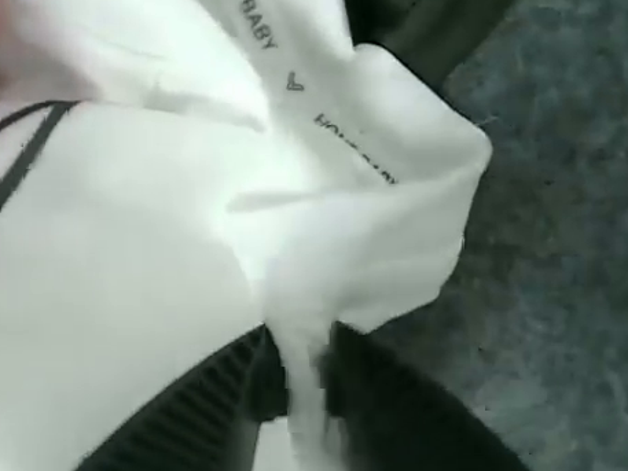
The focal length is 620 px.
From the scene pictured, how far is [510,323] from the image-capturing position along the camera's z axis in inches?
6.23

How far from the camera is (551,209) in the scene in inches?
6.07

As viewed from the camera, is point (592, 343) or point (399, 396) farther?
point (592, 343)

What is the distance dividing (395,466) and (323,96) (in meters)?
0.08

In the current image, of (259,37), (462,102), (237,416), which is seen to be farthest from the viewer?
(462,102)

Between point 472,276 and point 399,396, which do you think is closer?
point 399,396

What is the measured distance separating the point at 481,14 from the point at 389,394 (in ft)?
0.29

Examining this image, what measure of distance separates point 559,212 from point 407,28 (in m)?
0.06

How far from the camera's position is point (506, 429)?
162mm

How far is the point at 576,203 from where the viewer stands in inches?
6.06

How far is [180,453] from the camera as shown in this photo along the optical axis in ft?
0.31

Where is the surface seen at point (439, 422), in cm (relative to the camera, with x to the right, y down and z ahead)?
(2.0, 3.0, 9.9)

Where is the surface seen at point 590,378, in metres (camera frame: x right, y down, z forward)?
(0.071, 0.037, 0.159)

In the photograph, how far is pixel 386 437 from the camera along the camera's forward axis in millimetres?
96

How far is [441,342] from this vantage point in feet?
0.52

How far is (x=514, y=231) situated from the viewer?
155 millimetres

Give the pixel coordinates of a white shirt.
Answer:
(98, 262)

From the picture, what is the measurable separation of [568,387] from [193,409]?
103mm
